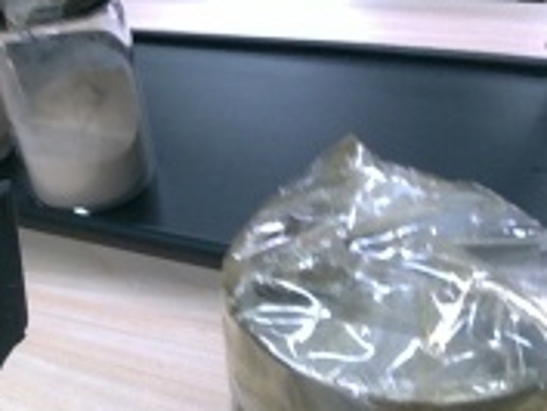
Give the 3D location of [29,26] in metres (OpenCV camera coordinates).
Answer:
(-0.100, -0.074, 0.270)

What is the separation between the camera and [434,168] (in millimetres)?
335

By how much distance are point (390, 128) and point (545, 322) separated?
0.280 m

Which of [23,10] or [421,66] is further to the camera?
[421,66]

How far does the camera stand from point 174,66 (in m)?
0.464

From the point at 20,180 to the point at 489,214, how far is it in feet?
0.968

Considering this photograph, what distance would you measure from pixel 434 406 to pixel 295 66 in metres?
0.377

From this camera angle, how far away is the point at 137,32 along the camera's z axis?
505 millimetres

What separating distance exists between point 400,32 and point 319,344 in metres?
0.456

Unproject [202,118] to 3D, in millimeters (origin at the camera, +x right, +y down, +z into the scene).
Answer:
(-42, -52, 396)

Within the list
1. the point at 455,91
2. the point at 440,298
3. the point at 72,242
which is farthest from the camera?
the point at 455,91

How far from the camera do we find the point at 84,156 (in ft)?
1.010

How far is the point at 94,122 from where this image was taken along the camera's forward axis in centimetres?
30.1

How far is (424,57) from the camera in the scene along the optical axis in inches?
16.97

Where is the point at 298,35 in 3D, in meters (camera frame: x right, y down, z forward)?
(0.019, -0.135, 0.527)

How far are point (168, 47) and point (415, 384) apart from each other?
1.432 feet

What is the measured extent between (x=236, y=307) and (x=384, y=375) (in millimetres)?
25

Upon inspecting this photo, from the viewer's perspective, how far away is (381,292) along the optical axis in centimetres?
10.0

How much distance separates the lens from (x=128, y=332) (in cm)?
27.6

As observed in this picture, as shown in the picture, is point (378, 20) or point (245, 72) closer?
point (245, 72)

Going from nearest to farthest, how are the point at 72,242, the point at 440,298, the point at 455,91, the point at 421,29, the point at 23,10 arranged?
the point at 440,298, the point at 23,10, the point at 72,242, the point at 455,91, the point at 421,29

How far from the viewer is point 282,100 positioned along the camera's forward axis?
40.8 cm
